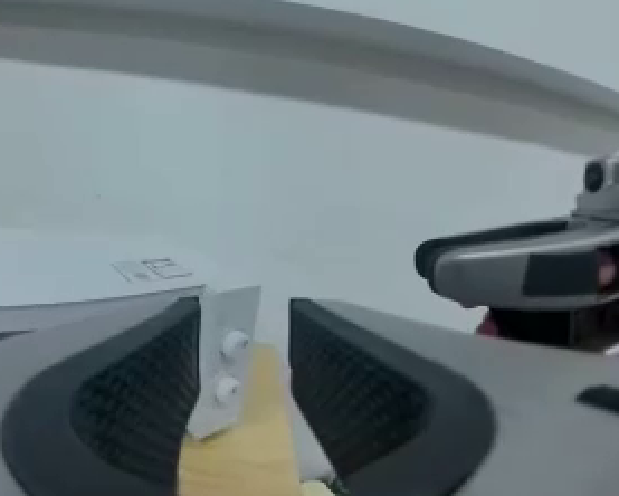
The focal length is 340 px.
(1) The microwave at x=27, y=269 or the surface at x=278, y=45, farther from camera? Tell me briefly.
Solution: That's the surface at x=278, y=45.
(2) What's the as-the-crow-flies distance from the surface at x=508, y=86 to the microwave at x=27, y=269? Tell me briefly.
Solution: Best guess: 1.126 meters.
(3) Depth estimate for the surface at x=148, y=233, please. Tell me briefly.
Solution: About 0.746 meters from the camera.
